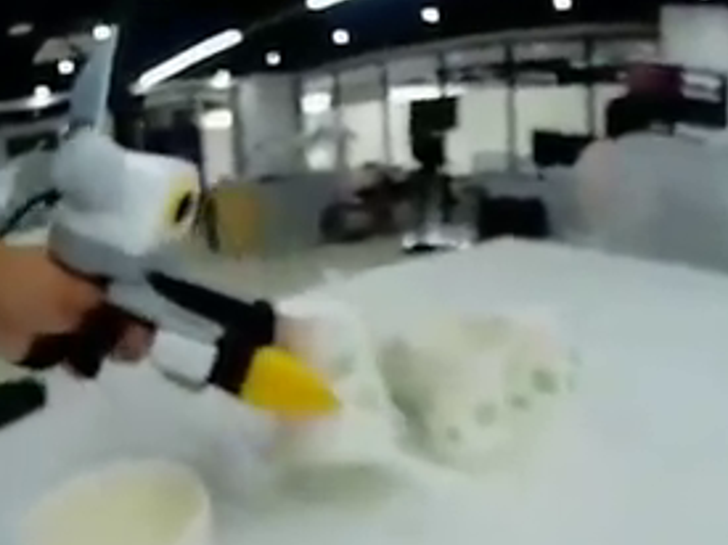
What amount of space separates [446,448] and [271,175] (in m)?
5.315

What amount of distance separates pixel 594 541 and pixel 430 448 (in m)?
0.130

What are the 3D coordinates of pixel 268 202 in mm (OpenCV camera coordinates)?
(-912, -701, 5398)

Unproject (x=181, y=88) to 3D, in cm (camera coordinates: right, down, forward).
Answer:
(-192.8, -206.8, 565.7)

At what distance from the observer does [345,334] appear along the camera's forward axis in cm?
29.4

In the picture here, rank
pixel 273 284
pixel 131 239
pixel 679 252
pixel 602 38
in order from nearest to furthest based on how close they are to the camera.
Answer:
pixel 131 239 < pixel 679 252 < pixel 273 284 < pixel 602 38

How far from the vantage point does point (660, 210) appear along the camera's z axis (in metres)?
1.029

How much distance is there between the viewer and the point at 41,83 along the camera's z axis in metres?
5.205

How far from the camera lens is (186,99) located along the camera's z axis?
5.683 m

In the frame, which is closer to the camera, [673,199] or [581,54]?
[673,199]

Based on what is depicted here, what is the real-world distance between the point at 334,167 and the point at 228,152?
3.775ft

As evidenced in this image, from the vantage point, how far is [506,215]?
4.519 metres

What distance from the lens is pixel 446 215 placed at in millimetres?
5480

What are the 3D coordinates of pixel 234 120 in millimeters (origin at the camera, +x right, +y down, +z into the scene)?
(-1353, -1667, 5757)

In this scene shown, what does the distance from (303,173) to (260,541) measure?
5270 mm

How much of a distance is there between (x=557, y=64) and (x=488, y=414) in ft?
18.141

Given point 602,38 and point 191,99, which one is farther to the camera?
point 191,99

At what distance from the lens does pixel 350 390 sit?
0.294 m

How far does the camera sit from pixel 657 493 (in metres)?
0.297

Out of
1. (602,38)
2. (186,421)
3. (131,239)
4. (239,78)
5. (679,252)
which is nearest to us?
(131,239)

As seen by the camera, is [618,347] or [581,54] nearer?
[618,347]

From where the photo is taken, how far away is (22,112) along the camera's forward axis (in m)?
5.089

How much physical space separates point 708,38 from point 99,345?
17.860 ft
